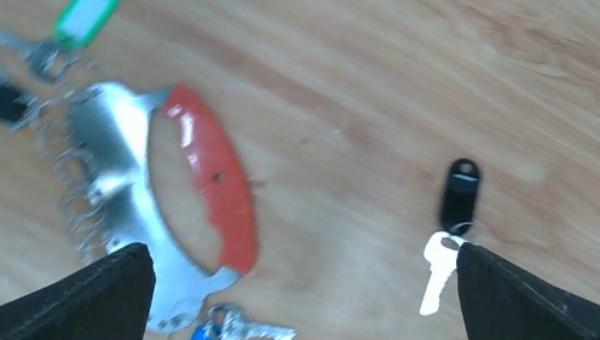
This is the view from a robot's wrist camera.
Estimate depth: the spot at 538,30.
The camera sees the spot at 538,30 at a depth of 33.0 centimetres.
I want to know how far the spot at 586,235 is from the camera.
The camera is separated from the spot at 586,235 by 32.8 centimetres.
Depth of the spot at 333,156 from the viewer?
Relative to the camera, the spot at 333,156 sits at a depth of 31.8 centimetres.
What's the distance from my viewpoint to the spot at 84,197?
The spot at 84,197 appears at a camera distance of 30.6 centimetres.
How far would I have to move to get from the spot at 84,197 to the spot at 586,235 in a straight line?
The spot at 84,197 and the spot at 586,235 sit about 31.3 centimetres from each other.
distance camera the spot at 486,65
The spot at 486,65 appears at a camera distance of 32.7 centimetres.
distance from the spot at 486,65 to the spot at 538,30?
The spot at 486,65 and the spot at 538,30 sit about 4.1 centimetres from each other.
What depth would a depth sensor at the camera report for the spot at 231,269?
In camera coordinates, the spot at 231,269 has a depth of 30.8 centimetres.
